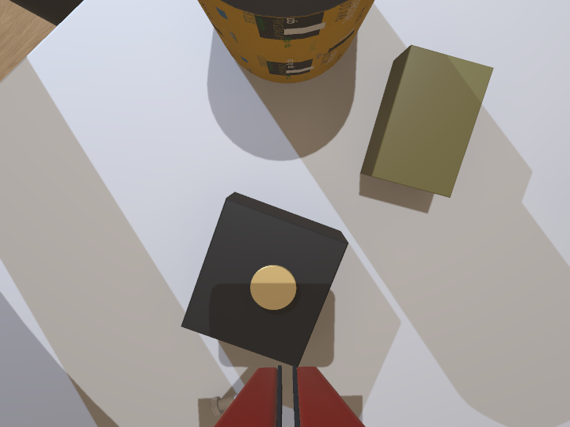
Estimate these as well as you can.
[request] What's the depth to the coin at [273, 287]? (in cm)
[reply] 19.2 centimetres.
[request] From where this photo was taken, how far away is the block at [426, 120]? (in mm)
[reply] 182 millimetres.
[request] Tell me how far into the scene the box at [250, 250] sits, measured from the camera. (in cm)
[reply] 19.2 centimetres.
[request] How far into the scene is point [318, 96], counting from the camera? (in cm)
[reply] 21.1 centimetres.
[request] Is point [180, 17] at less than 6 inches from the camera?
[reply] No.
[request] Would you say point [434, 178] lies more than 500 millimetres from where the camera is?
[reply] No.
